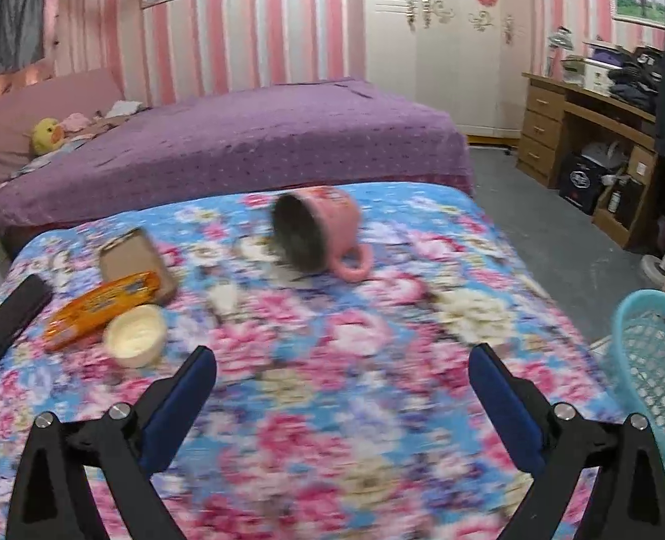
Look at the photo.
Q: Seen from the camera, which is farther off, the point at 193,169 or the cream round lid near 135,336?
A: point at 193,169
Q: I'd like the distance from the camera to the purple bed near 239,136. Answer in millimeters. Leave out the unit.
A: 866
Q: Of the tipped pink mug near 320,235 and the brown phone-shaped case near 138,262, is the latter farther from the camera? Answer yes or no.
A: yes
Q: Please identify which of the point at 191,271 and the flowered bedspread near 340,404 is nearest the camera.
A: flowered bedspread near 340,404
Q: depth from camera for the point at 285,351
Answer in millimeters. Leave out the unit.
A: 228
Q: So which is further, the point at 174,281 or the point at 502,335?
A: point at 174,281
Q: Can you tell me whether the point at 322,112 or the point at 305,330 is closer to the camera?
A: point at 305,330
Q: How far away does the orange snack wrapper near 102,310 sit from the point where this was shot in millimeters? Leave out the unit.
A: 238
